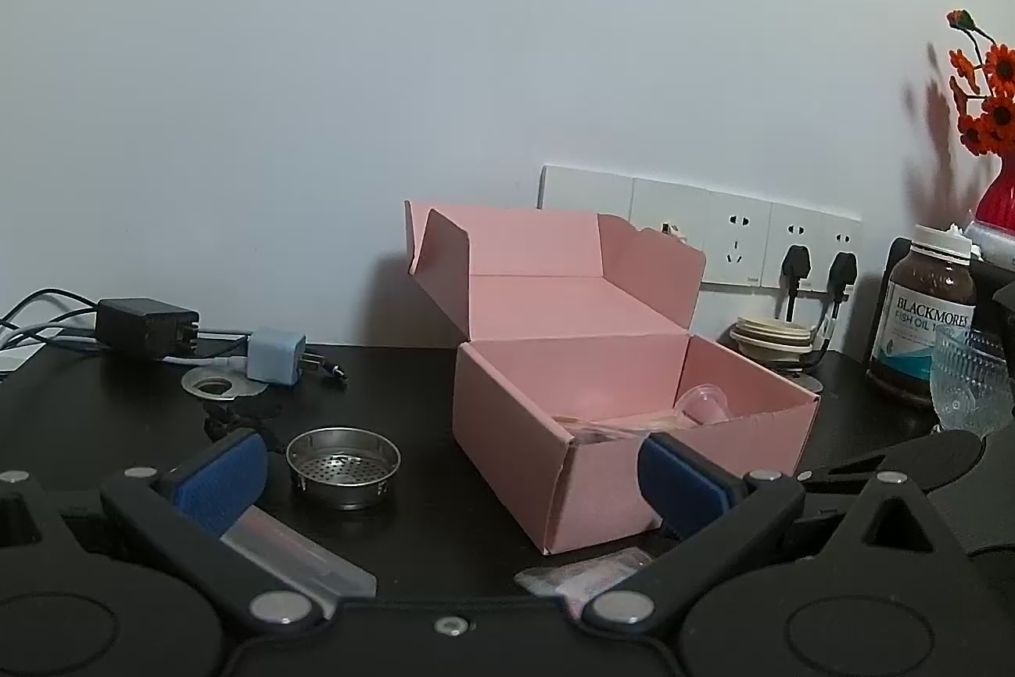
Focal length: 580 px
the metal strainer width ... 5 cm
the black desk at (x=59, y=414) or the small packet farther away ... The black desk
direct distance the metal strainer at (x=342, y=468)–the black desk ... 18 cm
